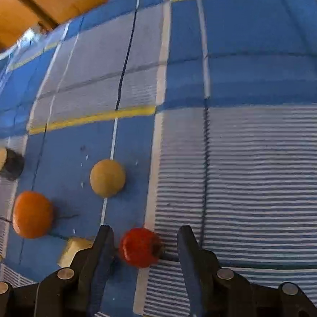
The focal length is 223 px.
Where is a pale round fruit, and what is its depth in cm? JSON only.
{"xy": [108, 177], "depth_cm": 15.0}
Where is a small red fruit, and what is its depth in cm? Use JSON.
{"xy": [140, 248], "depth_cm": 12.2}
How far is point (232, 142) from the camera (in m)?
0.136
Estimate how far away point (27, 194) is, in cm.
16.6
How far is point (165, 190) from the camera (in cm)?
14.8
